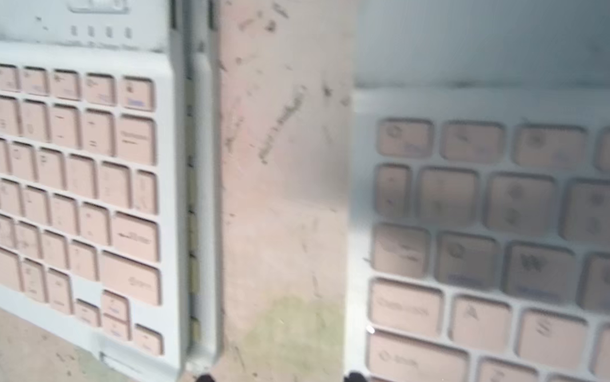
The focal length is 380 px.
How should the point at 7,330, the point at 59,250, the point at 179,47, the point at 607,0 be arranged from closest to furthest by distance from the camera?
1. the point at 607,0
2. the point at 179,47
3. the point at 59,250
4. the point at 7,330

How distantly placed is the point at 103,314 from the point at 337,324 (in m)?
0.09

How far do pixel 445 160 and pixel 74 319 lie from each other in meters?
0.16

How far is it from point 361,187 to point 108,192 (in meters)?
0.09

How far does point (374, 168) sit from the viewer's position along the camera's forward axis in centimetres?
11.9

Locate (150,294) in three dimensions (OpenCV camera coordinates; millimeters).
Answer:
(-58, 35, 140)

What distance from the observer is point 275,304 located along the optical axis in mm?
146

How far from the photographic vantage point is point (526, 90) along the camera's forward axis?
0.10 m

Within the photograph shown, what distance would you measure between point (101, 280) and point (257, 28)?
0.355ft

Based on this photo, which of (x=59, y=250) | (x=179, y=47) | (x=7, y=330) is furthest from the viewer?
(x=7, y=330)

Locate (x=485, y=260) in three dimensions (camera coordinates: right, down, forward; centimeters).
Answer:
(5.1, 1.8, 11.7)

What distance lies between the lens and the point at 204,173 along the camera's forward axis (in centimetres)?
13.6

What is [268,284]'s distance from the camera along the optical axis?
5.71 inches

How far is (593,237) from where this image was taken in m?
0.11

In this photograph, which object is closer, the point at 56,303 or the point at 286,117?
the point at 286,117

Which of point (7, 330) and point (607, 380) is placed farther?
point (7, 330)

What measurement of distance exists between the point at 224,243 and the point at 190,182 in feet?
0.09

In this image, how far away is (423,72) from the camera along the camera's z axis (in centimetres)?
10.7

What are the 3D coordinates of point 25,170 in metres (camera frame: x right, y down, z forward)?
(-0.114, -0.008, 0.146)

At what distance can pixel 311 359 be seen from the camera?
0.15 m

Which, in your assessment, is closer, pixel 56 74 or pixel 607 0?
pixel 607 0

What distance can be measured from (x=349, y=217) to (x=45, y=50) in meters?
0.12

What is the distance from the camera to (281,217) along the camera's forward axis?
0.445 feet
